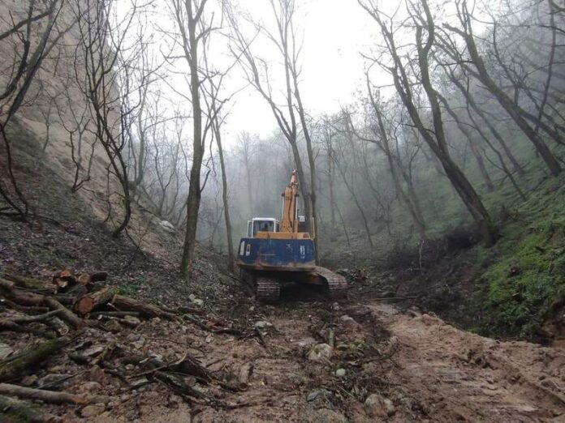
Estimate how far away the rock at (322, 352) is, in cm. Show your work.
Opposite edges: (307, 352), (333, 352)
True size ~ 38.0 cm
Size in the image = 333 - 307 = 26 px
Focal length ~ 340 px
Distance from the camera = focal length * true size / size in the image = 340 * 38.0 / 26 = 496.9 cm
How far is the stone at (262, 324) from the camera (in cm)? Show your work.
Opposite edges: (254, 324), (272, 324)
True size ~ 38.3 cm
Size in the image = 272 - 254 = 18 px
Distance from the camera = focal length * true size / size in the image = 340 * 38.3 / 18 = 723.4 cm
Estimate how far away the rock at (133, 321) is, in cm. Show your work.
Opposite edges: (123, 318), (140, 323)
True size ~ 25.8 cm
Size in the image = sqrt((140 - 123)**2 + (323 - 318)**2) = 18 px
Distance from the camera = focal length * true size / size in the image = 340 * 25.8 / 18 = 487.3 cm
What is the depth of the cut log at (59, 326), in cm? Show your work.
Opposite edges: (50, 318), (67, 334)
True size ~ 27.5 cm
Size in the image = sqrt((67 - 50)**2 + (334 - 318)**2) = 23 px
Distance from the camera = focal length * true size / size in the image = 340 * 27.5 / 23 = 406.5 cm
